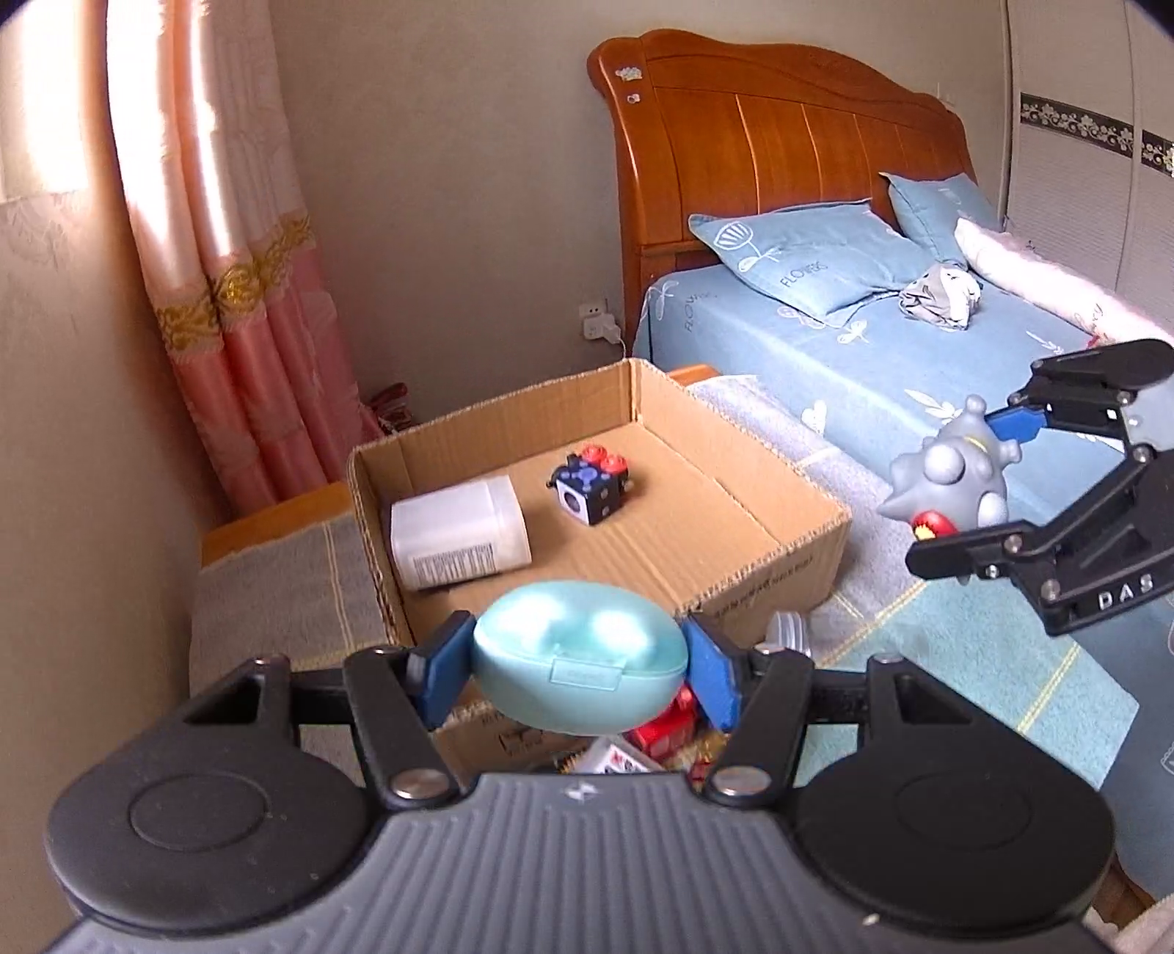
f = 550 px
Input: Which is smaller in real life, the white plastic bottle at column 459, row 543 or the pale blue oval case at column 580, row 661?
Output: The pale blue oval case
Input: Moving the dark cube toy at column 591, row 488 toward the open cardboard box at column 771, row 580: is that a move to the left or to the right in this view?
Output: Right
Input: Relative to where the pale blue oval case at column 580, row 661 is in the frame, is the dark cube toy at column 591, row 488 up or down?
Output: Up
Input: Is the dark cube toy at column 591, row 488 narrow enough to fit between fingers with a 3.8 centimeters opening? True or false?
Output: False
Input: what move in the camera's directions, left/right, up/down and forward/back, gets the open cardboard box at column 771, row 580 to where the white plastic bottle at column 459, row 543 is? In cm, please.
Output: Left 17.1 centimeters, then up 1.5 centimeters, then forward 5.6 centimeters
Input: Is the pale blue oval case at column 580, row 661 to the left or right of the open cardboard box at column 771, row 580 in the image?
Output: Left
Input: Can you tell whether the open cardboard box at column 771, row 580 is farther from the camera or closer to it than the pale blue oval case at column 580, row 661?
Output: Farther
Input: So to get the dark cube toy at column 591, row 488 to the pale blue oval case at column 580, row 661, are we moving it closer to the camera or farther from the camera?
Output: Closer
